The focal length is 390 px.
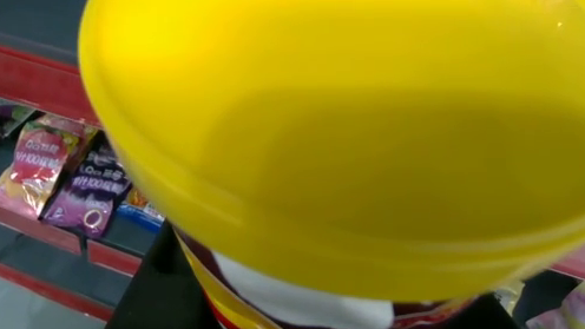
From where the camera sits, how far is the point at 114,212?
62.6cm

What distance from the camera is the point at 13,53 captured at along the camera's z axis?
0.848ft

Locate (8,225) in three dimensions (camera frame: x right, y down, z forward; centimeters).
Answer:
(-50.8, 11.0, 64.7)

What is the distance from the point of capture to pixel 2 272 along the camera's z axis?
0.954 m

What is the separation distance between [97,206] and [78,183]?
6.7 centimetres

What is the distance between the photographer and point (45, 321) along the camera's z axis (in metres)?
0.977

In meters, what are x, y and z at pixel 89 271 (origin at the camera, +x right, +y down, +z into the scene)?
(-0.529, 0.279, 0.955)

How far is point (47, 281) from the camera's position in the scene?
93.3 centimetres

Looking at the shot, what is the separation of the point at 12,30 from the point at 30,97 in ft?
0.172

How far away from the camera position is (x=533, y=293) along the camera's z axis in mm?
632

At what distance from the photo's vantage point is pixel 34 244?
3.210ft

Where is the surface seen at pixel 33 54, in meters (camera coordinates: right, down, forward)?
(-0.182, -0.077, 0.258)

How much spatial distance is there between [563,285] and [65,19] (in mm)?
741

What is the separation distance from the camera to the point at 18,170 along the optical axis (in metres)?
0.648

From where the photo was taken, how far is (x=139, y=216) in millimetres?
614

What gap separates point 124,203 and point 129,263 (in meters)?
0.099
